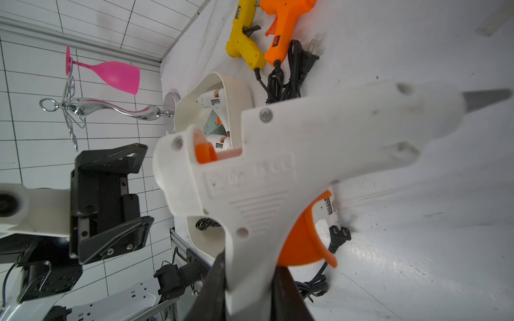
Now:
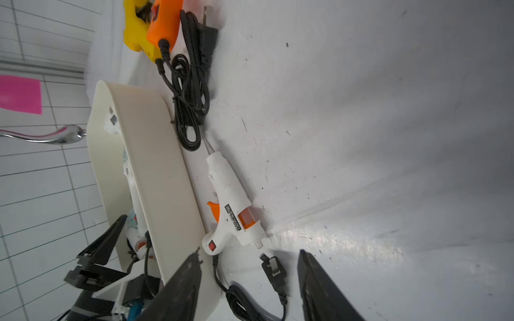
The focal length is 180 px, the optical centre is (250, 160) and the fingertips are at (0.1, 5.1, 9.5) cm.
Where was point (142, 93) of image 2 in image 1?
[238, 86]
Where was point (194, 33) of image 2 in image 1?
[299, 56]
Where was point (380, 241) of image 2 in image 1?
[426, 219]
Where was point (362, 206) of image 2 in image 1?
[417, 194]
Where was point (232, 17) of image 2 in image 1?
[331, 49]
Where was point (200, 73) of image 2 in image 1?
[297, 85]
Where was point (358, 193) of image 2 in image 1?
[417, 185]
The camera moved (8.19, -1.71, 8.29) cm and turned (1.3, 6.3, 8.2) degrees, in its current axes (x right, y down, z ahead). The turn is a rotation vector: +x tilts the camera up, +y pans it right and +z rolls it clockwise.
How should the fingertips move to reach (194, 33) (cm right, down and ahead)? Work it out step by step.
In image 1: (299, 56)
Lens distortion: small
Without the rotation = (299, 56) rotated by (-1.3, -6.3, -8.2) degrees = (263, 59)
Parallax in x = 263 − 194 = 69 px
Pixels from centre = 263 − 250 = 13 px
Depth = (focal length × move right − pixels from centre × move ahead) ÷ parallax = (180 × 8.19 − 13 × 8.29) ÷ 69 = (1474.2 − 107.77) ÷ 69 = 1366.43 ÷ 69 = 19.8 cm
Right of the camera ≈ -6.1 cm
Down from the camera ≈ -13.1 cm
From the fingertips = (right, down, depth) − fingertips = (-6.1, -13.1, 19.8) − (0.1, 5.1, 9.5) = (-6.2, -18.2, 10.3) cm
Between the fingers? no
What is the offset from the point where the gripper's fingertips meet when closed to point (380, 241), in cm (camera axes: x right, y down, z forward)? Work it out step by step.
In image 1: (426, 219)
Lens distortion: small
Without the rotation = (426, 219) rotated by (-1.3, -6.3, -8.2) degrees = (398, 196)
Parallax in y = 196 − 241 = -45 px
Pixels from centre = 196 − 160 = 36 px
Depth = (focal length × move down − pixels from centre × move ahead) ÷ parallax = (180 × (-1.71) − 36 × 8.29) ÷ (-45) = (-307.8 − 298.44) ÷ (-45) = -606.24 ÷ (-45) = 13.5 cm
Right of the camera ≈ 9.8 cm
Down from the camera ≈ 5.7 cm
From the fingertips = (right, down, depth) − fingertips = (9.8, 5.7, 13.5) − (0.1, 5.1, 9.5) = (9.7, 0.6, 4.0) cm
Between the fingers? no
